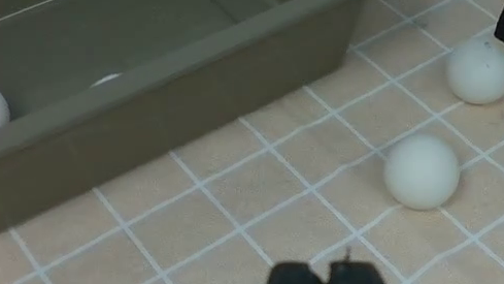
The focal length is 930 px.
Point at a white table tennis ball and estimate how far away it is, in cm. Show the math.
Location: (421, 171)
Edge pixels: (405, 139), (438, 206)
Size in pixels = √((438 − 405)² + (206 − 139)²) = 75 px
True size ≈ 4.0 cm
Distance = focal length × true size ÷ size in pixels = 930 × 4.0 ÷ 75 = 49.6 cm
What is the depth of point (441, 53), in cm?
62.1
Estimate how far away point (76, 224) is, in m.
0.503
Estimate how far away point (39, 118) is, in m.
0.431
